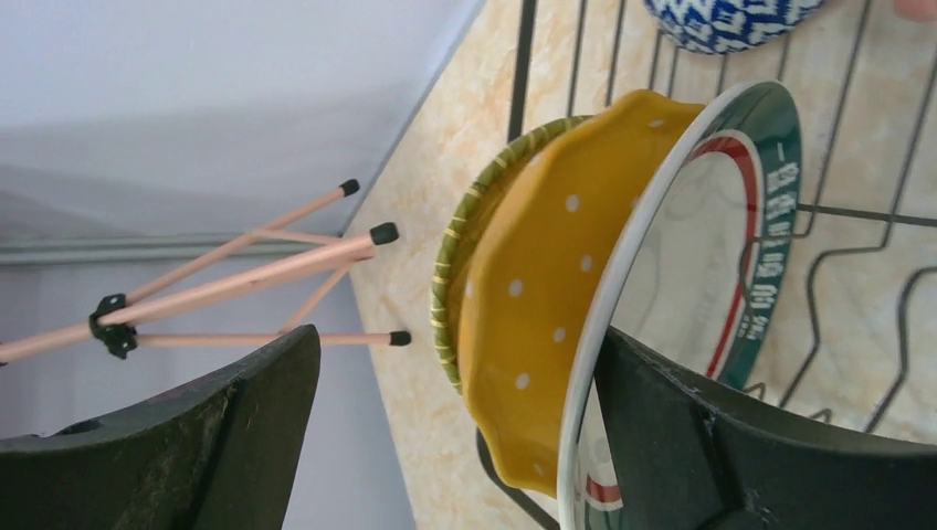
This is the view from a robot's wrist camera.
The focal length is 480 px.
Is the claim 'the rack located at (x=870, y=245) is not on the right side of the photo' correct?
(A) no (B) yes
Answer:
(A)
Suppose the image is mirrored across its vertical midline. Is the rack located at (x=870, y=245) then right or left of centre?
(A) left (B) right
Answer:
(A)
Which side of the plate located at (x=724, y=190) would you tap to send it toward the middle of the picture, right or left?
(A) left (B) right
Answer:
(B)
